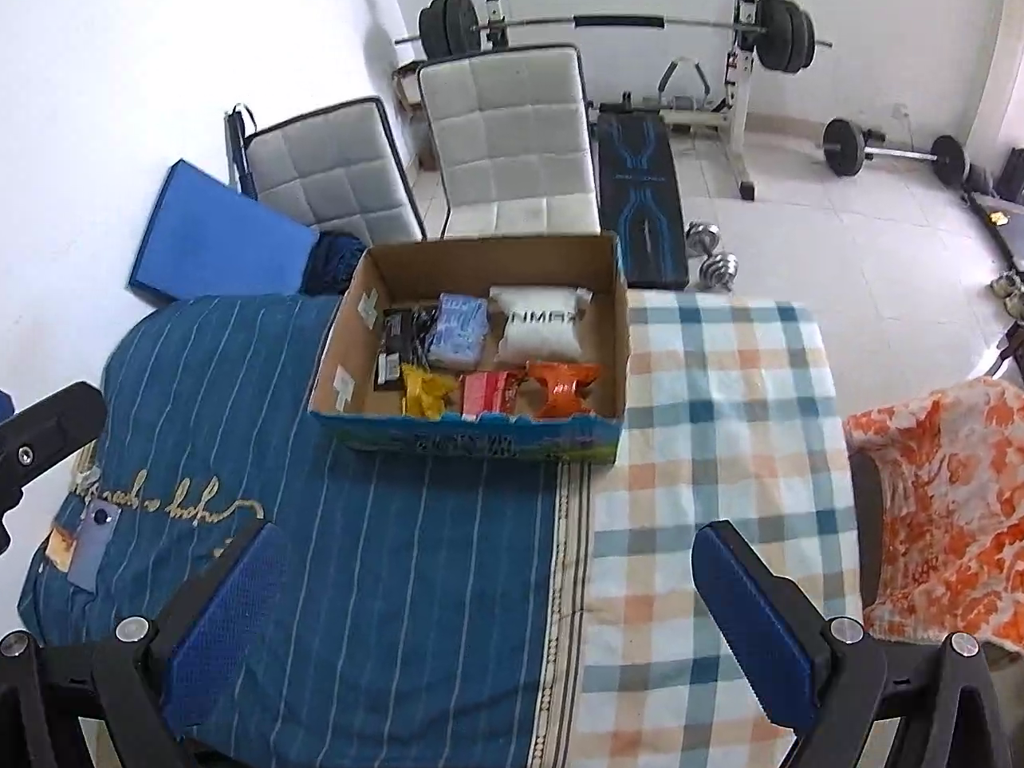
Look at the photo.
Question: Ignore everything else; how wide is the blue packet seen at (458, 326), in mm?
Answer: 64 mm

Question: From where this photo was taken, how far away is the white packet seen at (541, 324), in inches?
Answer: 21.4 in

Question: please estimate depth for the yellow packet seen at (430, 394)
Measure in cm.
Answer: 54.5 cm

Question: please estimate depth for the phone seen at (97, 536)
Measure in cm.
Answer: 55.4 cm

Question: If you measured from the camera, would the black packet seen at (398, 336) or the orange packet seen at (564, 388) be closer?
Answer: the orange packet

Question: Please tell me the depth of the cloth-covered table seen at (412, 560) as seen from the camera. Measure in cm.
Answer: 49.5 cm

